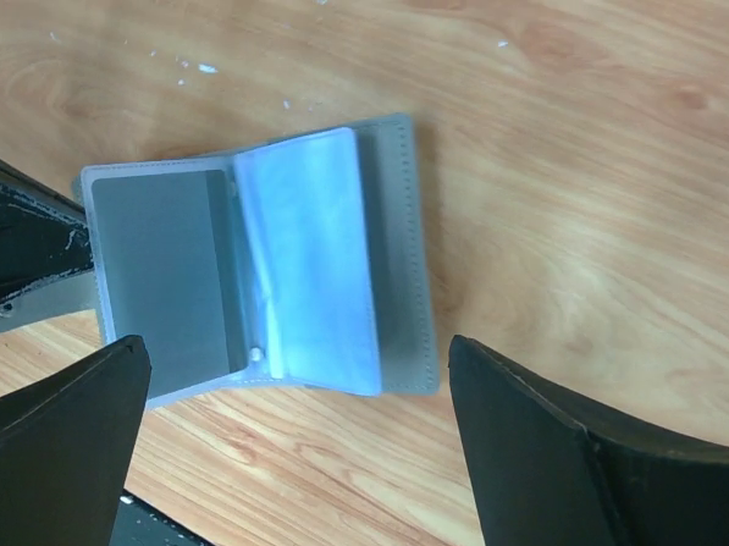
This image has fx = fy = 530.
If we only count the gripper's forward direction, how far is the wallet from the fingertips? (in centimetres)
6.6
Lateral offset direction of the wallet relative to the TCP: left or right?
left
